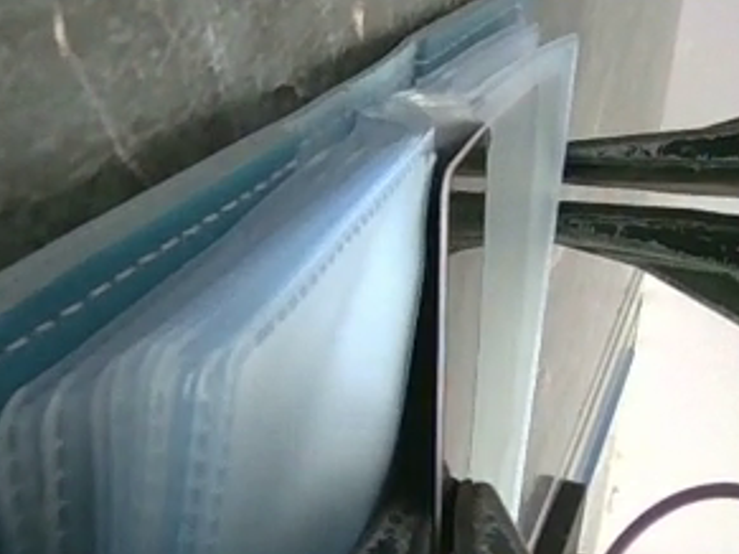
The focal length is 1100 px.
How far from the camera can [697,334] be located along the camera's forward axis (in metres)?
0.61

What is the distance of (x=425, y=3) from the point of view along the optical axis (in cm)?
14.8

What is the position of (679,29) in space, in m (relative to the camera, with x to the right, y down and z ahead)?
(0.150, -0.119, 0.530)

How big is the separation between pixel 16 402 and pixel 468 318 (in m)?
0.10

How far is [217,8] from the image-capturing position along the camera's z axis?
96 mm

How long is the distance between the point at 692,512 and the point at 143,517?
642 millimetres

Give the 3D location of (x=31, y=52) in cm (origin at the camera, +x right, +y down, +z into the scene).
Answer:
(-2.2, -1.4, 7.4)

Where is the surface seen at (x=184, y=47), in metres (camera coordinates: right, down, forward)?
(-0.015, -0.018, 0.092)

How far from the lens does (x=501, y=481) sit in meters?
0.18

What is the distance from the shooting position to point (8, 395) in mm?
69

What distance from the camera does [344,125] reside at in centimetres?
11.9

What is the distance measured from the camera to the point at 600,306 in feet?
1.36

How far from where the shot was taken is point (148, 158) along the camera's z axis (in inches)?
3.54

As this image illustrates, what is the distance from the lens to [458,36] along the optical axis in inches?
6.04

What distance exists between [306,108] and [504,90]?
4.4 centimetres
